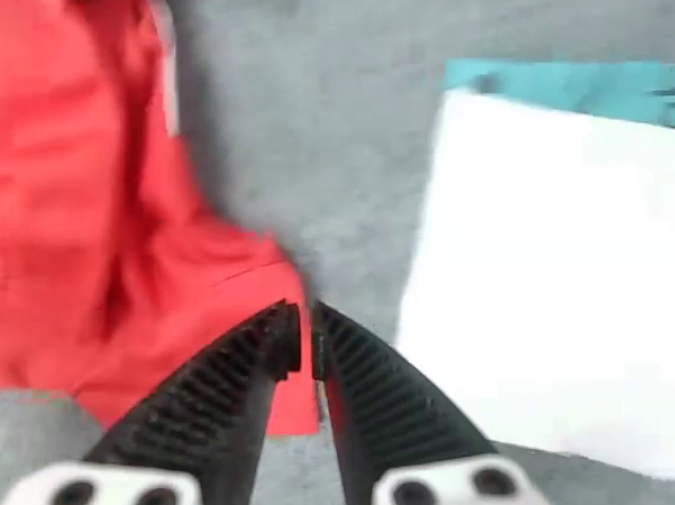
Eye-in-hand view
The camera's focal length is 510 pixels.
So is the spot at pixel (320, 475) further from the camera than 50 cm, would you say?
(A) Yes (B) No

B

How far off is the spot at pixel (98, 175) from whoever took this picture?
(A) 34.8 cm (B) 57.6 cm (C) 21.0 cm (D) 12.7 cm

C

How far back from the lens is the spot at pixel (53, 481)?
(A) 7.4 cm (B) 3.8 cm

A

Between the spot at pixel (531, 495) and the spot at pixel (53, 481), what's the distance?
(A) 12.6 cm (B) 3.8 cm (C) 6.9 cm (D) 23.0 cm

C

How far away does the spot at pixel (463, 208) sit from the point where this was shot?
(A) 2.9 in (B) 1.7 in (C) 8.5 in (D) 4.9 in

C

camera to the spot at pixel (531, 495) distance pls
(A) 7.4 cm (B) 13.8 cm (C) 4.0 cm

A

